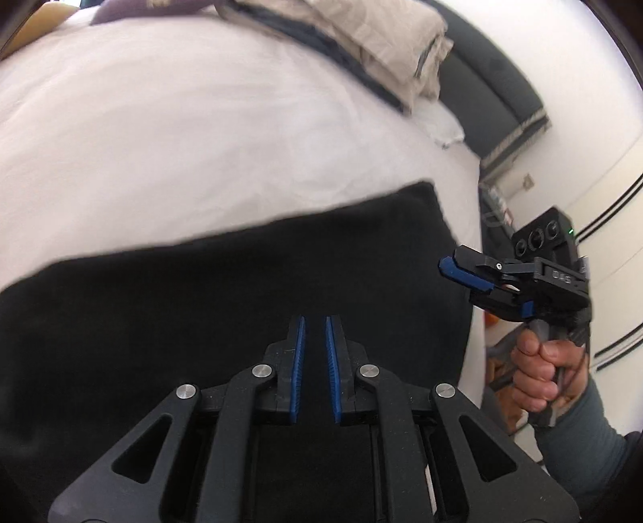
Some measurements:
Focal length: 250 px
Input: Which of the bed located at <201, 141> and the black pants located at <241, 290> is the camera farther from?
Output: bed
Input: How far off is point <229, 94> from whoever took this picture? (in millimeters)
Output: 254
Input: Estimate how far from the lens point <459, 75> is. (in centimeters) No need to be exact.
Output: 94
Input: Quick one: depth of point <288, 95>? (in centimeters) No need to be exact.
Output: 34
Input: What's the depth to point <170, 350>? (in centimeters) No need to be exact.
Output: 11
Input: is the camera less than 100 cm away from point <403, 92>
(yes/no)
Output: Yes.
